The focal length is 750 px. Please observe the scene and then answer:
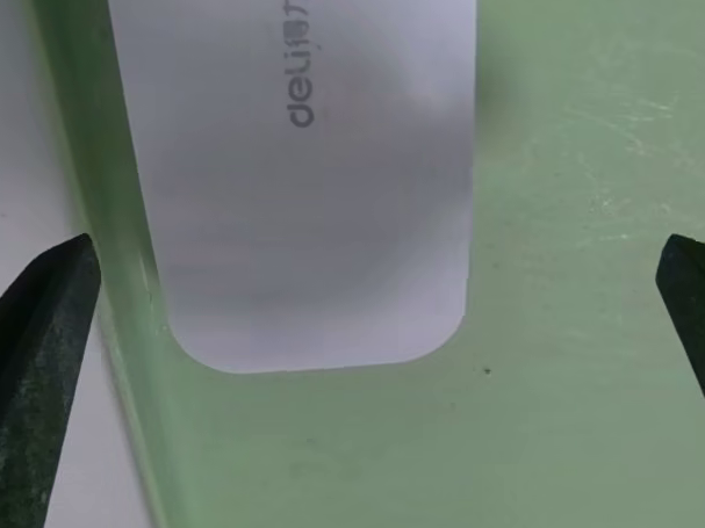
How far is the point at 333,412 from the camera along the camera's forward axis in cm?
19.5

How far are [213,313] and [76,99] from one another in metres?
0.056

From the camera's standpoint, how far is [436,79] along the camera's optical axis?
13.1cm

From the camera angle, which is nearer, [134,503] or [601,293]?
[601,293]

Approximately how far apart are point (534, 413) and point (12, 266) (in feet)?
0.451

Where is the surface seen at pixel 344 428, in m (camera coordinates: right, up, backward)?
(-0.002, -0.044, -0.198)

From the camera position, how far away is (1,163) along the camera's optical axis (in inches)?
6.54

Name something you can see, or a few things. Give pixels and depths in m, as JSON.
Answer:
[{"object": "case", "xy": [301, 115], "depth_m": 0.132}]

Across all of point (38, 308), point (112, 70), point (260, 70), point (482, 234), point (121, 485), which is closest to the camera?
point (38, 308)

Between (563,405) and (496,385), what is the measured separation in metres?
0.019

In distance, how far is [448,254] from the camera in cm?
14.7

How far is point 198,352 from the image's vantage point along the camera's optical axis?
156 mm

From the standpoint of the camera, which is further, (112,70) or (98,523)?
(98,523)

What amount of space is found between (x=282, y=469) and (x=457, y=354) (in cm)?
5.7

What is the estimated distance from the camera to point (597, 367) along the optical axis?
7.65 inches

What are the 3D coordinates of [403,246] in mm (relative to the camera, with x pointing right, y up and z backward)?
(10, 3, -145)

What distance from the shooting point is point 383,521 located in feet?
0.691

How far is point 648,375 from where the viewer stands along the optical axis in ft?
0.643
